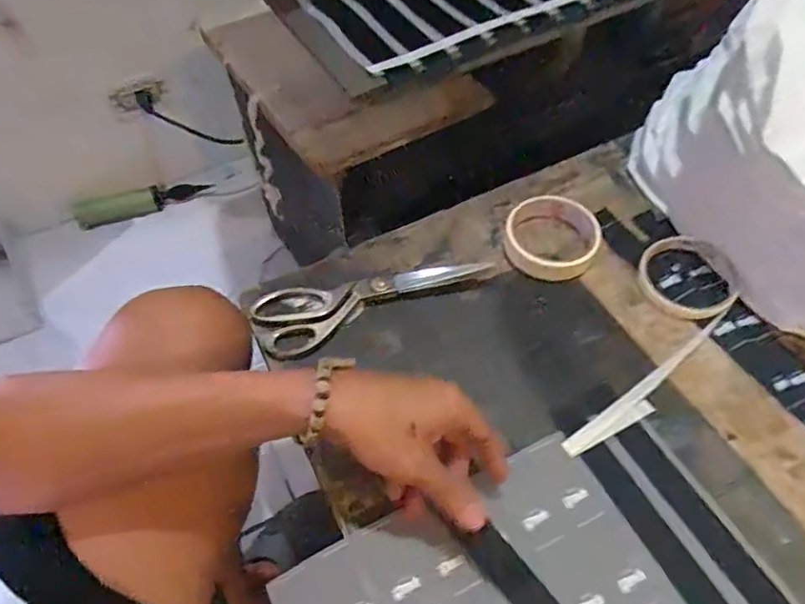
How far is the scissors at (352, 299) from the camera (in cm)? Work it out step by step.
Edges: (257, 341), (494, 263)
Physical span parallel to the image plane ≈ 23.7 cm
Apparent span = √((494 − 257)² + (341 − 263)²) = 250 px
Focal length ≈ 560 px
Depth = focal length × physical span ÷ apparent span = 560 × 23.7 ÷ 250 = 53.1 cm
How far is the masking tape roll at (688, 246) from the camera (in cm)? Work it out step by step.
Edges: (637, 278), (738, 278)
Physical span parallel to the image plane ≈ 9.5 cm
Apparent span = 738 − 637 = 101 px
Depth = focal length × physical span ÷ apparent span = 560 × 9.5 ÷ 101 = 52.7 cm
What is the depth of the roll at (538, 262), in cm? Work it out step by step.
Edges: (502, 239), (603, 239)
Physical span parallel to the image plane ≈ 10.2 cm
Apparent span = 603 − 502 = 101 px
Depth = focal length × physical span ÷ apparent span = 560 × 10.2 ÷ 101 = 56.6 cm
